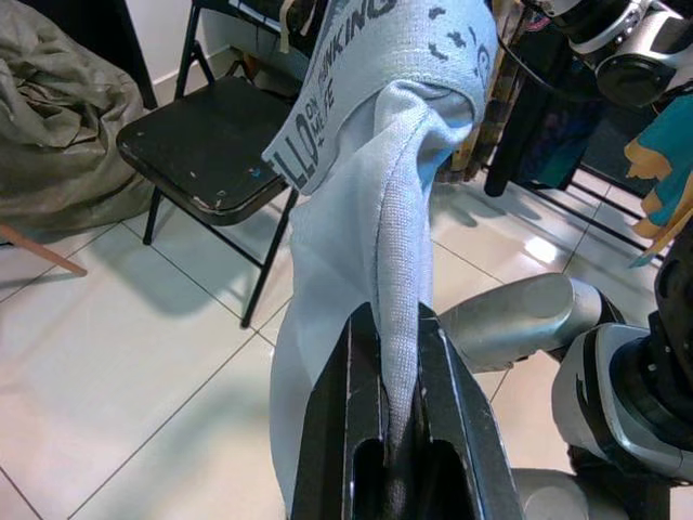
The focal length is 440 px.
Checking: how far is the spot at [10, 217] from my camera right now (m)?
1.020 meters
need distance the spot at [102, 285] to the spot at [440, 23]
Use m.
1.187 meters
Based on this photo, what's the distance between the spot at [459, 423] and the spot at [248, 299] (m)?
1.130 meters
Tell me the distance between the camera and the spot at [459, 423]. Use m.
0.065 meters
